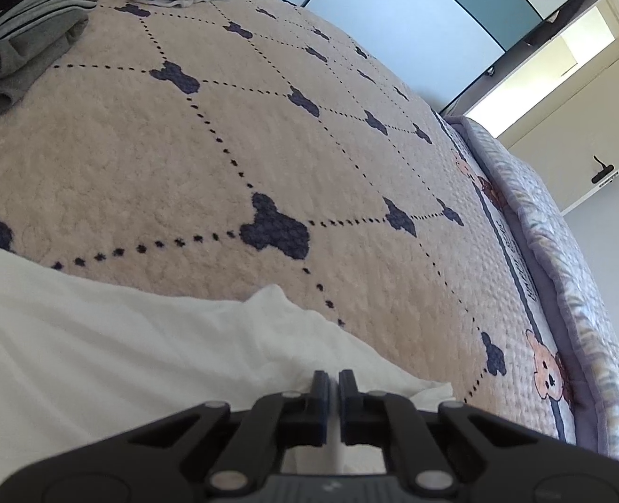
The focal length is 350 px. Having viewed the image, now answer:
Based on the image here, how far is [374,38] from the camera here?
4.676 feet

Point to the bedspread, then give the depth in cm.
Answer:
(156, 161), 25.0 cm

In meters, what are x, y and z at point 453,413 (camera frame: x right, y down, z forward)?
(0.040, 0.044, 0.084)

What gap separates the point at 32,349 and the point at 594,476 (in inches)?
8.00

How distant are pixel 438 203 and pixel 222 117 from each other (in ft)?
1.339

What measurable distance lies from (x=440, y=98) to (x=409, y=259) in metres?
1.576

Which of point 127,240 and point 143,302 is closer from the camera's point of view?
point 143,302

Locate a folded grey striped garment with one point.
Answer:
[15, 53]

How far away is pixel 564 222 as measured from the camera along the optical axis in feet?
3.685

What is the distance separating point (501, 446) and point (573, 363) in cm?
64.7

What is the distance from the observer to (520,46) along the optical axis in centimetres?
133.0

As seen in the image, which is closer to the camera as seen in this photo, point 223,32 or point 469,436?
point 469,436

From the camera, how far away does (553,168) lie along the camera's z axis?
1915 mm

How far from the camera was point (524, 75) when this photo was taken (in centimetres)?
218.1

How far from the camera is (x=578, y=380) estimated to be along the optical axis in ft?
1.564

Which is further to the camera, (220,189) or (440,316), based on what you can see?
(440,316)

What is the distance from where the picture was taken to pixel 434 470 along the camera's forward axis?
0.056 metres

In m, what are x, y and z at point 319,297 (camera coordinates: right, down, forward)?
(0.008, 0.034, 0.259)

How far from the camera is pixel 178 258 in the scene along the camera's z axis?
21.3 centimetres
